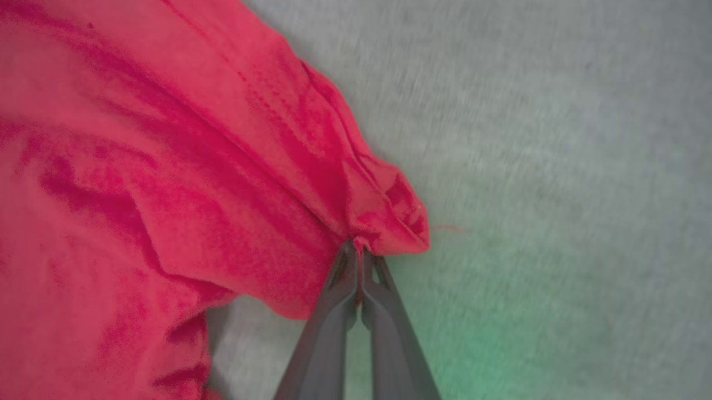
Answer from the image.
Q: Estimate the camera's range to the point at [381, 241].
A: Around 0.089 m
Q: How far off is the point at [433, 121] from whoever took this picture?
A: Around 0.095 m
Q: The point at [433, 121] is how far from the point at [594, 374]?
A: Around 0.104 m
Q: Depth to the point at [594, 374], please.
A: Around 0.091 m
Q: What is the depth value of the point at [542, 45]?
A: Around 0.095 m
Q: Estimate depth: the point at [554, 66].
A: Around 0.094 m
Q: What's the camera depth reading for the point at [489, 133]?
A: Around 0.094 m
